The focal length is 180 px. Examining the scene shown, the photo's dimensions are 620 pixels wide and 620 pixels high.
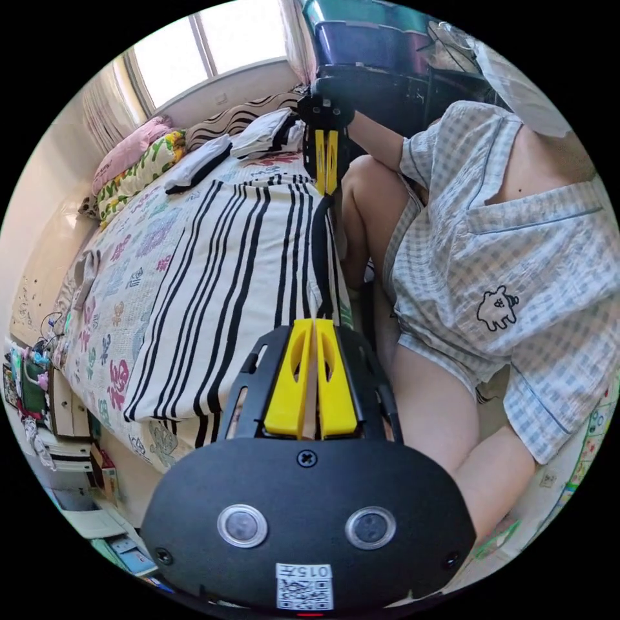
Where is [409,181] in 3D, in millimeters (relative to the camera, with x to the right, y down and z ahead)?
(273, -380, 385)

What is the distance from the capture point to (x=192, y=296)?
0.307 metres

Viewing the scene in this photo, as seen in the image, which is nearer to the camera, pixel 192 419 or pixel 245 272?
pixel 192 419

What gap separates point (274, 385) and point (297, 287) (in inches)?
8.39

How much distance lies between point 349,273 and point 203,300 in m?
0.550

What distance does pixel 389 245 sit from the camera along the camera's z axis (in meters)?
0.502

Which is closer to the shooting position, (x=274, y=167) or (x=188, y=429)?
(x=188, y=429)

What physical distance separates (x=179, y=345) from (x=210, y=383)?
108mm

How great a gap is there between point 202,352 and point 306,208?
1.125 feet

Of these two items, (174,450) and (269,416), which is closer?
(269,416)

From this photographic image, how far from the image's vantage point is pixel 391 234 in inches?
18.76

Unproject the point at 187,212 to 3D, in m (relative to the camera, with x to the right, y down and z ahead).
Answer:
(-0.398, -0.328, 0.432)

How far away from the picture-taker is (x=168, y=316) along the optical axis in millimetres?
298

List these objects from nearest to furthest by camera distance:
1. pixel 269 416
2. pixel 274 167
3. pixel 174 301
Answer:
pixel 269 416 → pixel 174 301 → pixel 274 167

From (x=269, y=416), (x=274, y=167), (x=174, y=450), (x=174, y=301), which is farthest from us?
(x=274, y=167)

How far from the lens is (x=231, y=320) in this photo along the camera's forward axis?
0.270m

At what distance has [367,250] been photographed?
2.021 feet

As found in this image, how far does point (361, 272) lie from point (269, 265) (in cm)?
50.4

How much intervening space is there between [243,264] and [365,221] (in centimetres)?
41.7

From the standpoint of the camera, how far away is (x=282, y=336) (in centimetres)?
10.2

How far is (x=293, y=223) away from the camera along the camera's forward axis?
1.057 ft

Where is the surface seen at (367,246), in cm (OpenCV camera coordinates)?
(19.1, -24.9, 60.3)

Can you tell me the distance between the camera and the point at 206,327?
27.5cm
